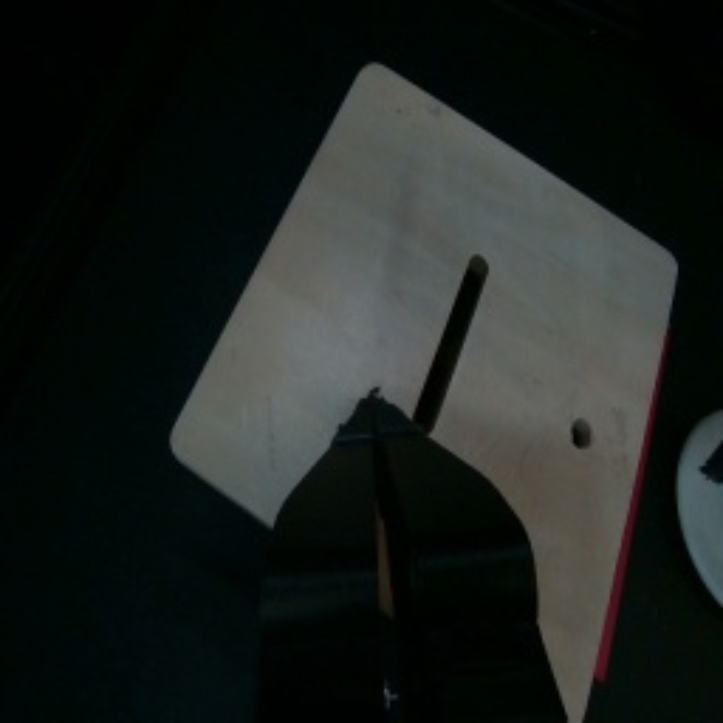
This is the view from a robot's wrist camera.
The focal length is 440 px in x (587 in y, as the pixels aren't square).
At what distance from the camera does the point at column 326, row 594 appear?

About 0.072 m

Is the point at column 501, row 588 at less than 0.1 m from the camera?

Yes

